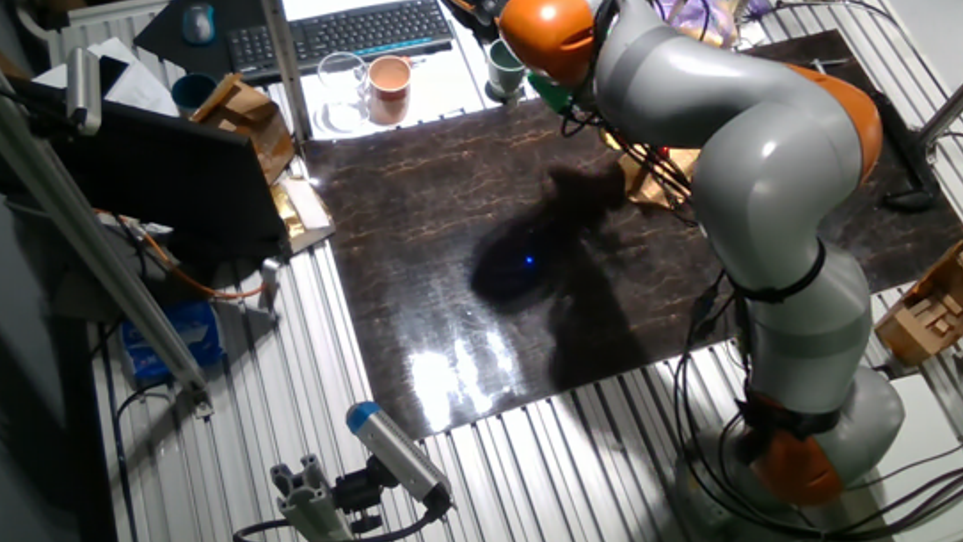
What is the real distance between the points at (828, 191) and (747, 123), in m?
0.10
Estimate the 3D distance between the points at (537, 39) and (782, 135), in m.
0.37
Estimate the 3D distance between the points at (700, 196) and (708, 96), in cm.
13.9
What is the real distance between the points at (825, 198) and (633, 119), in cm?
23.7
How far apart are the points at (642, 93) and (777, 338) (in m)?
0.31
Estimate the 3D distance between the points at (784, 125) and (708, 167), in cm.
8.3
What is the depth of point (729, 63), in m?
0.89
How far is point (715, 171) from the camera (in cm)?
79.5
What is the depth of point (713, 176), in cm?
79.5
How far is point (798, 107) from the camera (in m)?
0.80
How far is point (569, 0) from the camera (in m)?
1.02
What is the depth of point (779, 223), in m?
0.78
